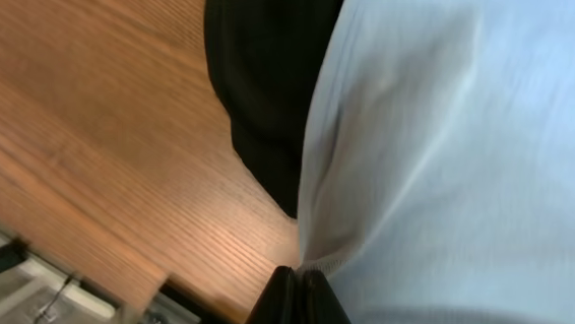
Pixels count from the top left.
The real-world distance between the spot at pixel <573, 221> and the spot at pixel <148, 298> is approximately 39.4 centimetres.
Measured in 3D, the distance from the spot at pixel <461, 237> to the spot at pixel <115, 138> is 31.0 centimetres.
The camera is separated from the spot at pixel <78, 117> by 30.5 centimetres.
Seen from the camera, of the spot at pixel <148, 298> and the spot at pixel <573, 221> the further one is the spot at pixel <148, 298>.
The camera is separated from the spot at pixel <270, 64> by 22.9 centimetres.
As the crow flies, the spot at pixel <270, 64> to the spot at pixel <544, 83> is 19.4 centimetres.
